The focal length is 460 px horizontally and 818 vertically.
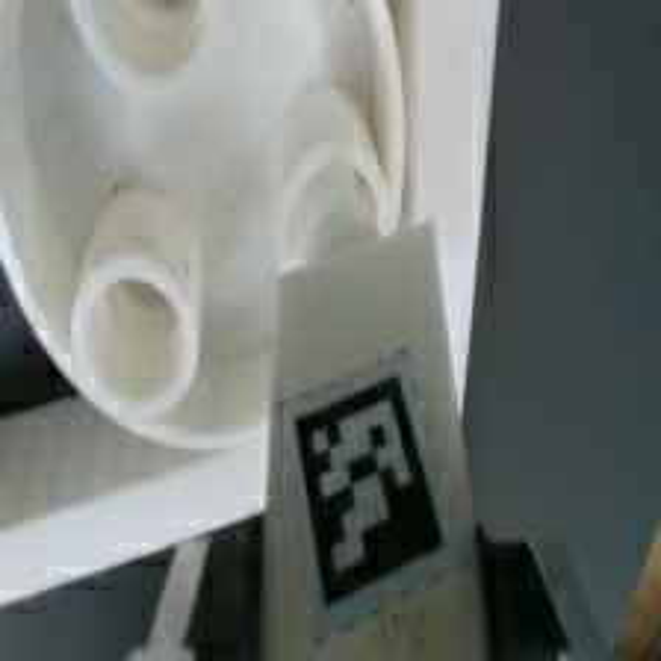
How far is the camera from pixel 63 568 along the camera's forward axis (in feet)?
0.518

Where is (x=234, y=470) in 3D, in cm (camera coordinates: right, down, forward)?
(-3.4, 2.8, 15.7)

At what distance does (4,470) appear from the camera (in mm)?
157

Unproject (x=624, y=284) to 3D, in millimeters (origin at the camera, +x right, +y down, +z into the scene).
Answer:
(126, -10, 204)

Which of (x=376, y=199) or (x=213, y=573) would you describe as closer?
(x=213, y=573)

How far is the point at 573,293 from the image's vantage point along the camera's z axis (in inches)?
7.88

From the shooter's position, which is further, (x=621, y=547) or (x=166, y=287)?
(x=621, y=547)

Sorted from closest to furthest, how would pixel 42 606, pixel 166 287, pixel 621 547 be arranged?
pixel 166 287 → pixel 42 606 → pixel 621 547

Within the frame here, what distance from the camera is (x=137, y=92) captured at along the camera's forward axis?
0.105m

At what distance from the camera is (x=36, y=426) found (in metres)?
0.164

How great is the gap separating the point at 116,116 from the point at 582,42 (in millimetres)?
147

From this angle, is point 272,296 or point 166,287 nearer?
point 166,287

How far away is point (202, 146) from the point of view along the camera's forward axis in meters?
0.133

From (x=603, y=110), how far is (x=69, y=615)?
252 mm

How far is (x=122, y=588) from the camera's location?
214 millimetres

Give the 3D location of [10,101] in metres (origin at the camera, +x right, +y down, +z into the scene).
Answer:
(-0.076, -0.029, 0.109)

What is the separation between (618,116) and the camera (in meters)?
0.170

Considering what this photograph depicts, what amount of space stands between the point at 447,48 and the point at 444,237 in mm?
33

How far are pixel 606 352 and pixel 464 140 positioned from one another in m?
0.134

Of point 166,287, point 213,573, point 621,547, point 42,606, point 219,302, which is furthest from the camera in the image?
point 621,547

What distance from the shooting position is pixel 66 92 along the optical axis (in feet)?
0.396

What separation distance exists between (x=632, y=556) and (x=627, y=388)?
4.17 inches

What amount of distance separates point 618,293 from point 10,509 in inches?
9.43
